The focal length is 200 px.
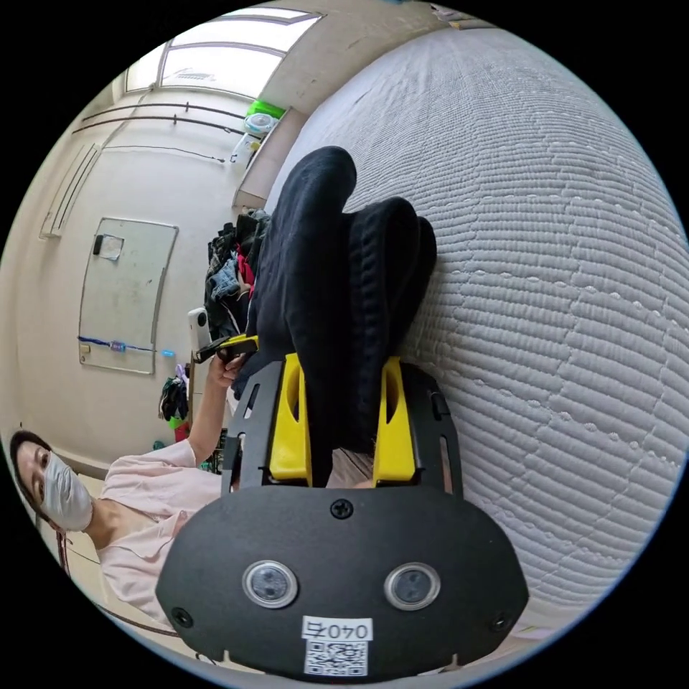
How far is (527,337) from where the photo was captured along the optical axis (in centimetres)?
9.3

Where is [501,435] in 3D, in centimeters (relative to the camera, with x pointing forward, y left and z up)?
(9.7, -9.5, -5.1)

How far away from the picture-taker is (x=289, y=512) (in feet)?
0.139

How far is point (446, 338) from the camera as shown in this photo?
135 millimetres

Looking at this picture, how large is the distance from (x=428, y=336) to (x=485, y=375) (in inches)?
2.06

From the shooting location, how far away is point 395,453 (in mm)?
66

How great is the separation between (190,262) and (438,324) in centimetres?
214.7

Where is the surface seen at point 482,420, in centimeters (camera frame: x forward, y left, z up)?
(10.8, -8.7, -4.4)

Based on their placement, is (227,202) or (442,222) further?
(227,202)

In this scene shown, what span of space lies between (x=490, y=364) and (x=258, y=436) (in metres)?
0.134

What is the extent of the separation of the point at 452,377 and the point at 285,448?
11.5 cm

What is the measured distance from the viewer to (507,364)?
10.2 cm

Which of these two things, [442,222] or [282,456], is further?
[442,222]

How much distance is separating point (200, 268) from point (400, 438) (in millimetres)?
2146

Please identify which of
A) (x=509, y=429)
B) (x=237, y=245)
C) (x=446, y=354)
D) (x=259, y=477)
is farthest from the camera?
(x=237, y=245)

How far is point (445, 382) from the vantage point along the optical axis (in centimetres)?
13.2

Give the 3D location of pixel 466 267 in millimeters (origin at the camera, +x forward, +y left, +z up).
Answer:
(127, -89, 63)

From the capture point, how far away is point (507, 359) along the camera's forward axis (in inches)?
4.03

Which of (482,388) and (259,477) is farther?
(482,388)

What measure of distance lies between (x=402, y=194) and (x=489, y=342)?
7.89 inches

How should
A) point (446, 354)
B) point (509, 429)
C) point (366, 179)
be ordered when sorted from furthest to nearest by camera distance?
point (366, 179) > point (446, 354) > point (509, 429)

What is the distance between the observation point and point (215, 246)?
0.833m

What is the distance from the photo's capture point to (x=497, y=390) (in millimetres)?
104
